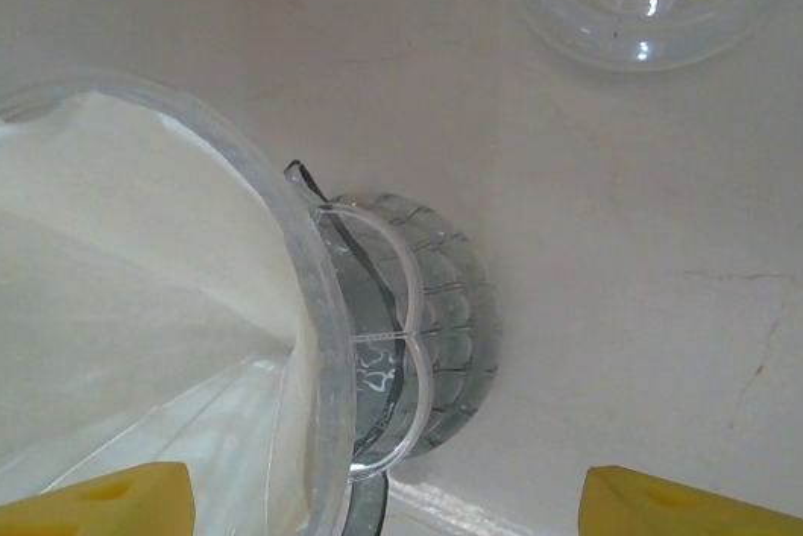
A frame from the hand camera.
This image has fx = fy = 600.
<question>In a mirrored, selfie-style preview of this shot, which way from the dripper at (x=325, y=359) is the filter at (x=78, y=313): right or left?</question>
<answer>right</answer>
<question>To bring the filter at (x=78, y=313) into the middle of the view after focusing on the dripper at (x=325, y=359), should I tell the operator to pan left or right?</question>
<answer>left</answer>
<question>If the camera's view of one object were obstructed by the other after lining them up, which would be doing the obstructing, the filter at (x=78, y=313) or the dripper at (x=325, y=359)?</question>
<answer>the dripper</answer>
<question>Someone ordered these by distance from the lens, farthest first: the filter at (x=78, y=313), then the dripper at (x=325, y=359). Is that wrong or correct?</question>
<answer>correct</answer>
